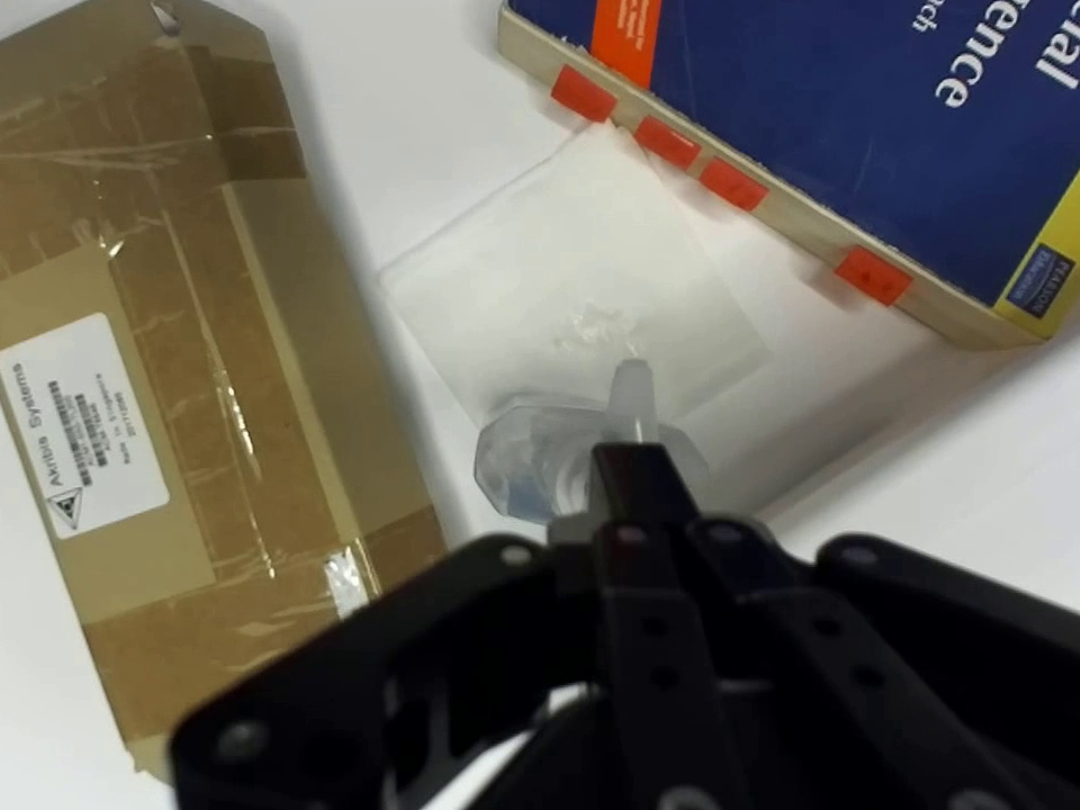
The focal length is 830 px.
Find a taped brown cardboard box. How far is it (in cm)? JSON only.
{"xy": [152, 271], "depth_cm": 30.1}
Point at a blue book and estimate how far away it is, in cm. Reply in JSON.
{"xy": [937, 133], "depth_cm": 31.1}
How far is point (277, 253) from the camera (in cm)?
30.4
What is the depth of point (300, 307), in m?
0.306
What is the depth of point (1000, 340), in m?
0.325
